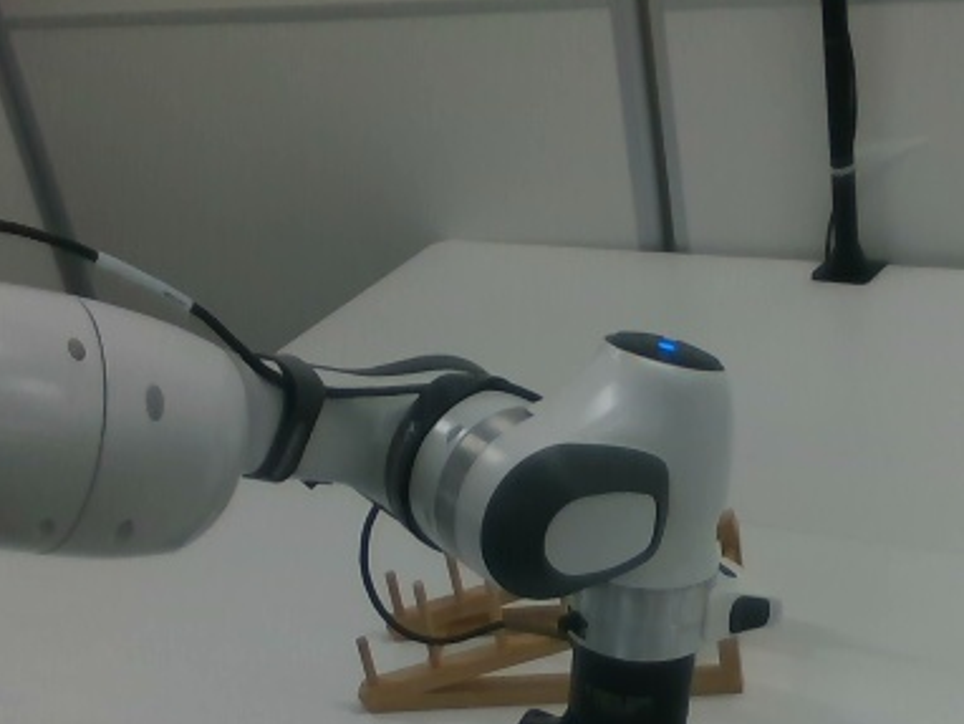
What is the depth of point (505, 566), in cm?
78.6
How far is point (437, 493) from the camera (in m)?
0.803
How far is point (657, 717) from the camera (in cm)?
90.7
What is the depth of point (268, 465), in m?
0.798
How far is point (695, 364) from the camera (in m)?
0.818
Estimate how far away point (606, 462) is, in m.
0.789
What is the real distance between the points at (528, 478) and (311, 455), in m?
0.127
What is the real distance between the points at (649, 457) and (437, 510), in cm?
11.5
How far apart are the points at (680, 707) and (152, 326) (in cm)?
40.2
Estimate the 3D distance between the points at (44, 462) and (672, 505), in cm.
34.9
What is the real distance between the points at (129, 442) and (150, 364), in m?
0.035
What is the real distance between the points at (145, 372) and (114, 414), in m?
0.024
